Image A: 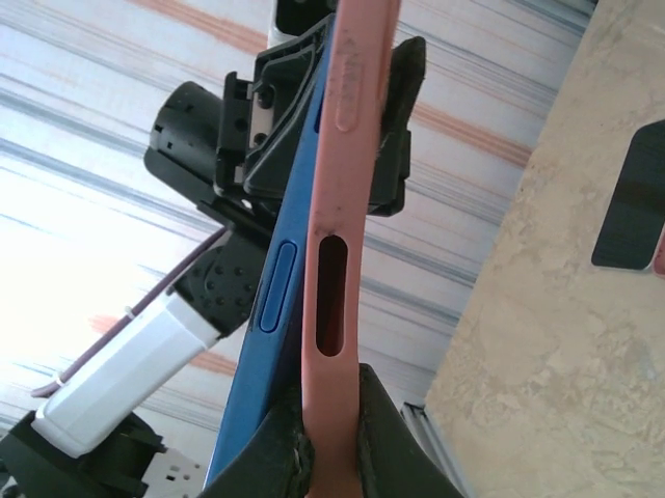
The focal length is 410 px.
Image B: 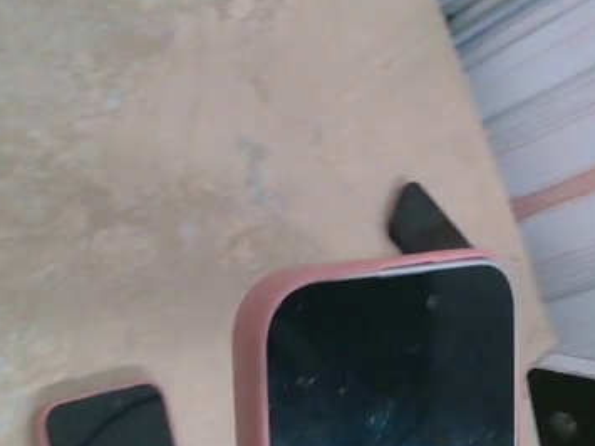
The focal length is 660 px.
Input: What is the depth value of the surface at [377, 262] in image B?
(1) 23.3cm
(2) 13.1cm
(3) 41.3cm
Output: (2) 13.1cm
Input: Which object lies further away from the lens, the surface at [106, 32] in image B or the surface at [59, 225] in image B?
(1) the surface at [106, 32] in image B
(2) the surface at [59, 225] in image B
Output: (1) the surface at [106, 32] in image B
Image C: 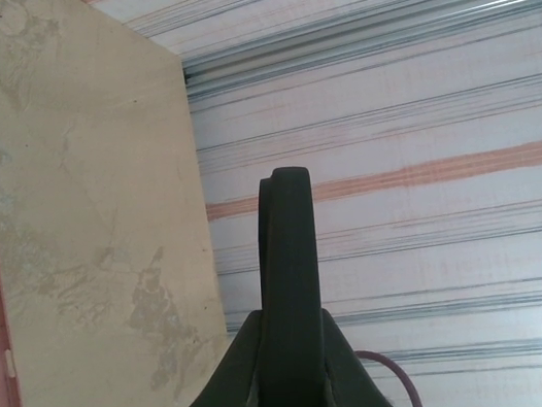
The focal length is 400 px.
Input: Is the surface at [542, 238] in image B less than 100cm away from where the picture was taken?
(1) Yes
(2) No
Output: (1) Yes
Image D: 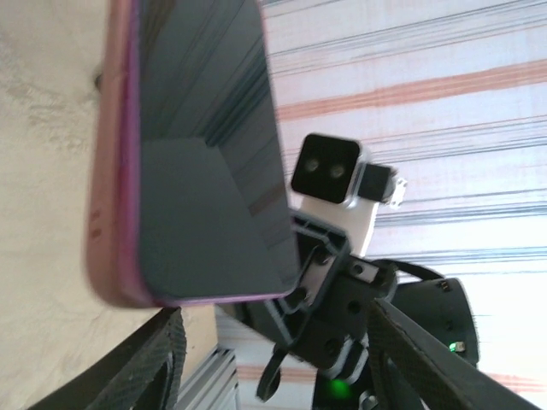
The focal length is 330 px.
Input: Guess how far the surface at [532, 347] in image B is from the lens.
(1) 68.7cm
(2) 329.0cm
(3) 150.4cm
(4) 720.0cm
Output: (1) 68.7cm
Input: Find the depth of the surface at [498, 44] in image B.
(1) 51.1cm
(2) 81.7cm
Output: (2) 81.7cm
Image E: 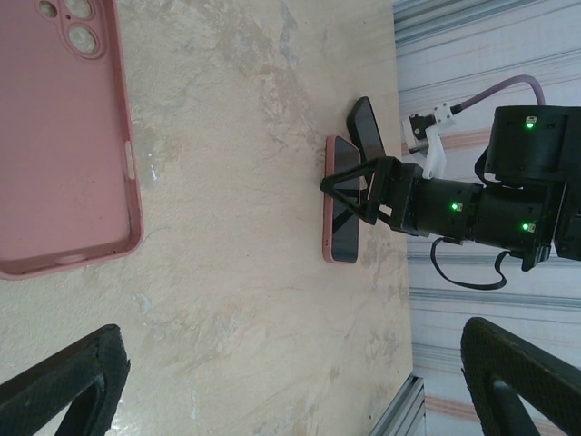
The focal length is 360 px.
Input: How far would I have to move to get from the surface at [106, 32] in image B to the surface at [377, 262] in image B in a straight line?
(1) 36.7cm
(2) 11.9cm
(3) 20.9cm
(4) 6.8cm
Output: (1) 36.7cm
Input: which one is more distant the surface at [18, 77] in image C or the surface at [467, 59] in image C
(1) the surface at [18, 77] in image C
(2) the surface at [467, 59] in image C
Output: (2) the surface at [467, 59] in image C
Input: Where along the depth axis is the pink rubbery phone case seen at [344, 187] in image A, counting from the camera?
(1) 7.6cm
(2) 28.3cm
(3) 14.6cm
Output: (1) 7.6cm
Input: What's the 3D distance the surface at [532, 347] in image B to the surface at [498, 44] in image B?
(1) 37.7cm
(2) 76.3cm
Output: (1) 37.7cm
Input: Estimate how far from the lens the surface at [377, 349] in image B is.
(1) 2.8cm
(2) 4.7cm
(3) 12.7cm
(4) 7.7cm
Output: (3) 12.7cm
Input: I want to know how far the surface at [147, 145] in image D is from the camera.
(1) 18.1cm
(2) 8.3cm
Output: (2) 8.3cm
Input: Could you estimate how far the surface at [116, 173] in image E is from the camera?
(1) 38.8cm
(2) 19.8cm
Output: (2) 19.8cm
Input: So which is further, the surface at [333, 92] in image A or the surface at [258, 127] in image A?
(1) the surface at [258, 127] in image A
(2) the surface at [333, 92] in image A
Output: (1) the surface at [258, 127] in image A
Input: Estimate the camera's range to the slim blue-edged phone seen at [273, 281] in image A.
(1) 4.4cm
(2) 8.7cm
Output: (2) 8.7cm
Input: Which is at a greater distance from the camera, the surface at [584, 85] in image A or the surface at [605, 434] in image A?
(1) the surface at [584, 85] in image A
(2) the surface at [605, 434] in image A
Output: (1) the surface at [584, 85] in image A
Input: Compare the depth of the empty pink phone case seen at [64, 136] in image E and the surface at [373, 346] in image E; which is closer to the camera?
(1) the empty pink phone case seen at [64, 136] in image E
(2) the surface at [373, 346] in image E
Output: (1) the empty pink phone case seen at [64, 136] in image E
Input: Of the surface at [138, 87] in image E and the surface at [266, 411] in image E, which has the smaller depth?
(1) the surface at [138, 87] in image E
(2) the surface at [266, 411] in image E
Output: (1) the surface at [138, 87] in image E
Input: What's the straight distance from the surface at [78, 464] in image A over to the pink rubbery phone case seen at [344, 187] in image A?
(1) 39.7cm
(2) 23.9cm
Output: (1) 39.7cm
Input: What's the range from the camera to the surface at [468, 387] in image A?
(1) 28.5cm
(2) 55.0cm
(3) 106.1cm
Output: (2) 55.0cm
